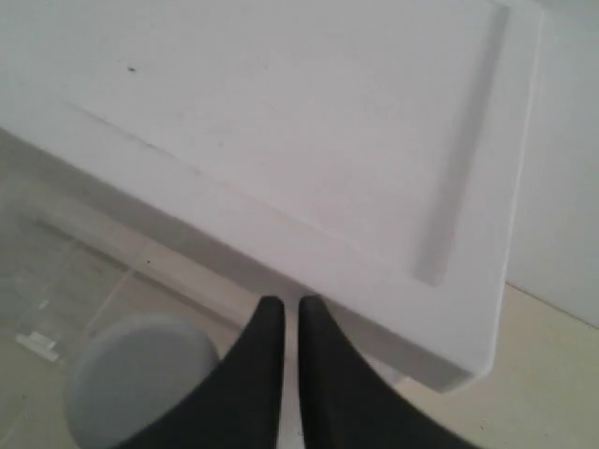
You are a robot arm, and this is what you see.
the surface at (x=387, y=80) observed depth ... 19.1 centimeters
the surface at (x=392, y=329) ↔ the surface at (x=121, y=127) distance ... 9.9 centimeters
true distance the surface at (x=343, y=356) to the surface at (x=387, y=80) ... 13.4 centimeters
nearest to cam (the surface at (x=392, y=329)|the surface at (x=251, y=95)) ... The surface at (x=392, y=329)
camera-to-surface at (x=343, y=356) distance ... 8.7 centimeters
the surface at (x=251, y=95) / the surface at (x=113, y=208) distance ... 6.3 centimeters
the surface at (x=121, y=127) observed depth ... 14.2 centimeters
